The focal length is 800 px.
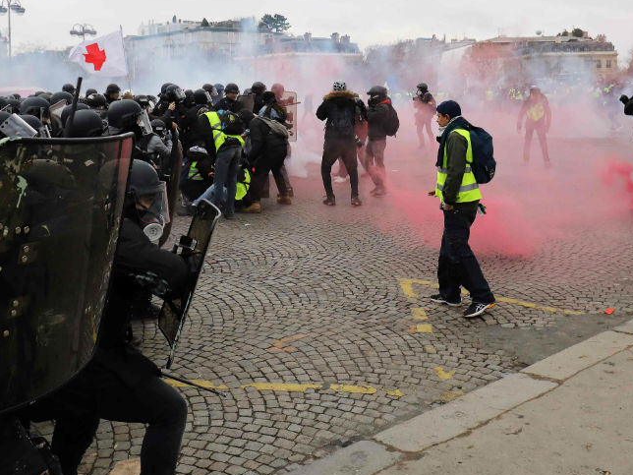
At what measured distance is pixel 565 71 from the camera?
203 feet

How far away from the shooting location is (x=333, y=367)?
4.71 meters

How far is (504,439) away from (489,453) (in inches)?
7.0

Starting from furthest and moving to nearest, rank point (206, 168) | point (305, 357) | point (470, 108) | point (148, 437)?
point (470, 108)
point (206, 168)
point (305, 357)
point (148, 437)

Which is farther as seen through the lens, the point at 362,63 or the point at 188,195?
the point at 362,63

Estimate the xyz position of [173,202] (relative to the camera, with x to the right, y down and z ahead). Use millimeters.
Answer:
(-898, -222, 4965)

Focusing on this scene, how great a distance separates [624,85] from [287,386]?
32188 mm

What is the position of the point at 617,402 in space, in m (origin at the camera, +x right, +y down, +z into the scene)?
(1.47, 0.81, 3.96)

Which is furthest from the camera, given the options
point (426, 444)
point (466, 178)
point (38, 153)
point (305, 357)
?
point (466, 178)

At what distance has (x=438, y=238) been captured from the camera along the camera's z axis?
8525mm

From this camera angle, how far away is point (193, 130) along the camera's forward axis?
32.9 feet

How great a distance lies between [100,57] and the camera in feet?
47.0

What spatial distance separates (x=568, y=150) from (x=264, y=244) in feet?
37.2

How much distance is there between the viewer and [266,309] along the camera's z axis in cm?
602

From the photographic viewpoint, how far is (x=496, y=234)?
8.39 m

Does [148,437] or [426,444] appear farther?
[426,444]

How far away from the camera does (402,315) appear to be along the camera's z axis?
19.1ft

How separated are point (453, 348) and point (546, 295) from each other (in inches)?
62.2

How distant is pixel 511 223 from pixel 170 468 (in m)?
6.87

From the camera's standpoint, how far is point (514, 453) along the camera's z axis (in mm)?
3405

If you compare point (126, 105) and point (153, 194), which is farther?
point (126, 105)

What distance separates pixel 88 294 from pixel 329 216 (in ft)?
27.9

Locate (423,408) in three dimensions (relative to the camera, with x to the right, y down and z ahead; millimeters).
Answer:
(543, 875, 4110)
